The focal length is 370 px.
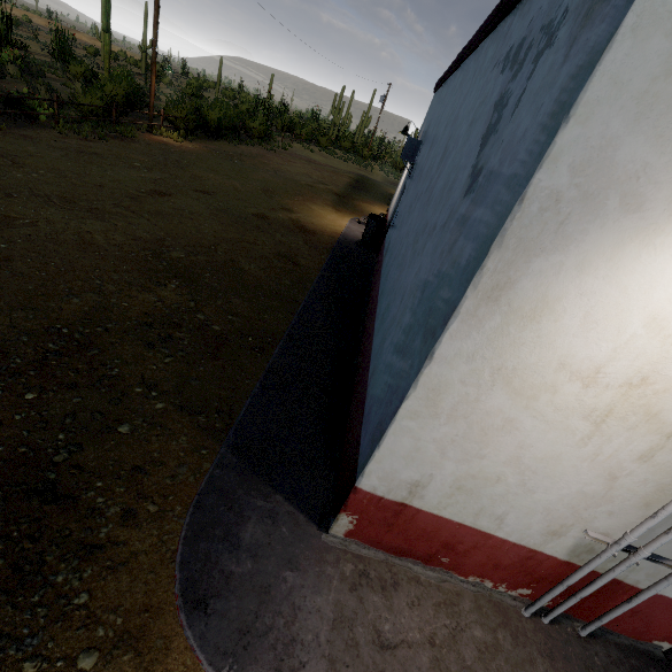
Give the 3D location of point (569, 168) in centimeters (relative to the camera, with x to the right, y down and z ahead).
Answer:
(115, -82, 183)

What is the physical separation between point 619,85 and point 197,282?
637 cm

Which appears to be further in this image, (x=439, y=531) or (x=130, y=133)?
(x=130, y=133)

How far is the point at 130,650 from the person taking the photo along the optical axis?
242cm

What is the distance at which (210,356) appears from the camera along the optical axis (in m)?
5.18

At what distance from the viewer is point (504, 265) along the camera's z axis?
82.3 inches

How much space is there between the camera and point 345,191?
19186mm

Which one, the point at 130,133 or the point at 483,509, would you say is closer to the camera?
the point at 483,509

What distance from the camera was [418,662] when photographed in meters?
2.89

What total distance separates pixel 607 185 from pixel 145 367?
4801mm

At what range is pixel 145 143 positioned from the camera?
14.9 meters

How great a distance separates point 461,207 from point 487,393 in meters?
1.59

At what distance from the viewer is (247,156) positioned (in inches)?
749

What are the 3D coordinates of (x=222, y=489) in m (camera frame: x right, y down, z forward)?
(-1.11, 1.51, 3.56)

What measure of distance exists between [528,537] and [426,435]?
1.44 m

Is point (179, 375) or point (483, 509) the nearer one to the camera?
point (483, 509)

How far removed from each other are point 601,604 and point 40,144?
1563cm

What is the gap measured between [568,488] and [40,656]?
3.79 metres

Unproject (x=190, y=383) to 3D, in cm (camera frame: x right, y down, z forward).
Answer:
(-184, 60, 463)

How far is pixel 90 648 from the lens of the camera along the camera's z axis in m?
2.38

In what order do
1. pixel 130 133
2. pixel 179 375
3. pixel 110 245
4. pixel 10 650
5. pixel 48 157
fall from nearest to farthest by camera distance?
pixel 10 650, pixel 179 375, pixel 110 245, pixel 48 157, pixel 130 133

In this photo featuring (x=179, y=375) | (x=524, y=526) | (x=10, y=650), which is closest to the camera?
(x=10, y=650)

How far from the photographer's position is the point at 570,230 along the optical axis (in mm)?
1957
